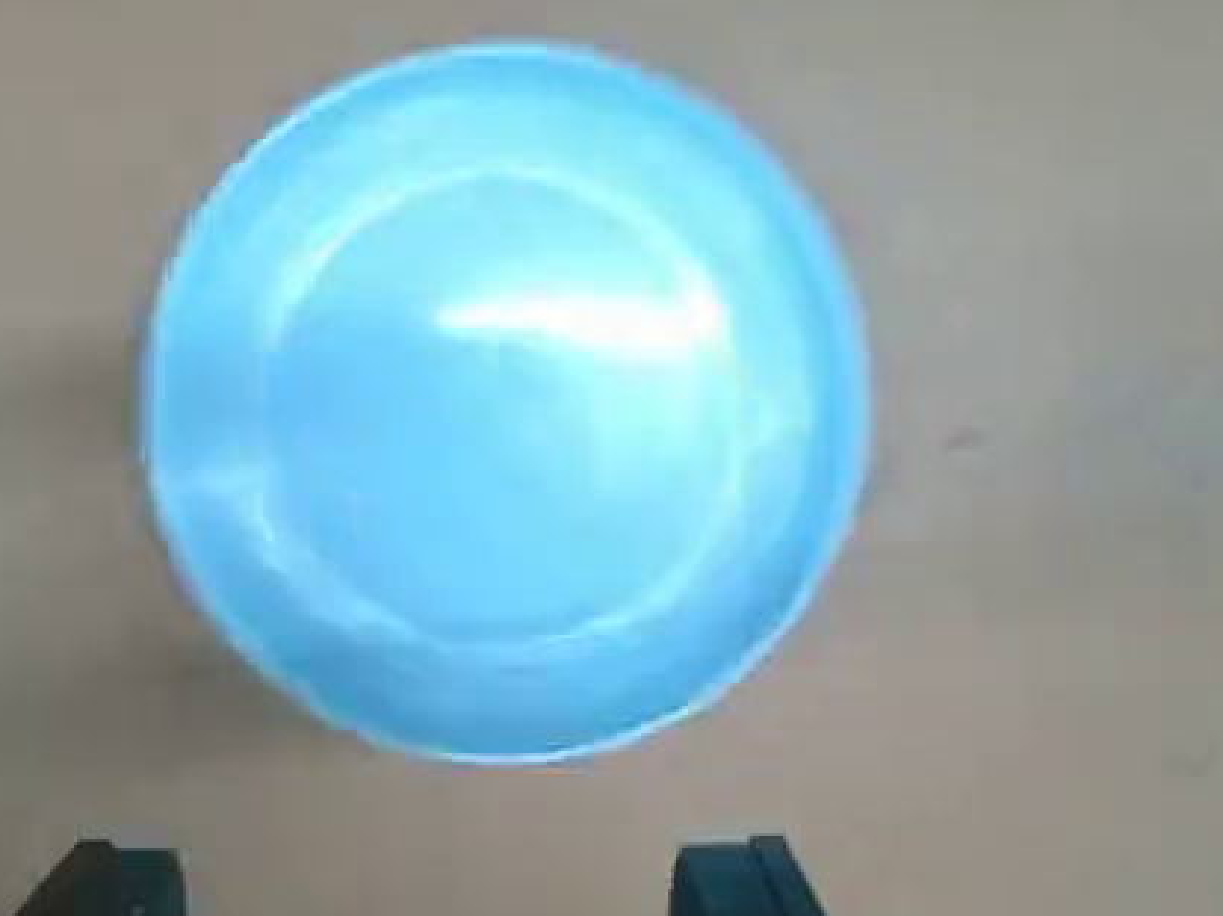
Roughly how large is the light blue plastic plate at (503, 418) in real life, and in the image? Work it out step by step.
Physical span ≈ 20.0 cm
Edges: (143, 403), (867, 403)
Span in the image = 867 - 143 = 724 px
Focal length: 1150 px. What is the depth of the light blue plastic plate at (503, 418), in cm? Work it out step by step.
Distance = focal length · physical span / span in the image = 1150 · 20.0 / 724 = 31.8 cm
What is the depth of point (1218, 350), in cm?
35.3
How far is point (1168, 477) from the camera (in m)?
0.358
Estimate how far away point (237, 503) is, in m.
0.325
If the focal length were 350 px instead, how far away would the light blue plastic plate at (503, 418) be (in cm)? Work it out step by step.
Distance = focal length · physical span / span in the image = 350 · 20.0 / 724 = 9.7 cm
